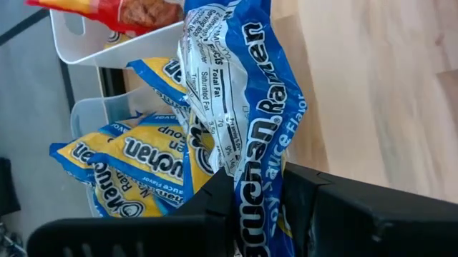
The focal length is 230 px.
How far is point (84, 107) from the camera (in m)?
0.240
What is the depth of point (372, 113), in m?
0.199
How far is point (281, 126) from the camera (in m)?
0.078
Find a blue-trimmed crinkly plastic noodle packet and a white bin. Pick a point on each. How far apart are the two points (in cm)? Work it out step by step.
Blue-trimmed crinkly plastic noodle packet: at (247, 101), depth ≈ 8.2 cm
White bin: at (80, 50), depth ≈ 24.9 cm
Offset in the image plane ≈ 18.6 cm
Depth offset = 24.9 - 8.2 = 16.7 cm
Total distance = √(offset in the image plane² + depth offset²) = √(18.6² + 16.7²) = 25.0 cm
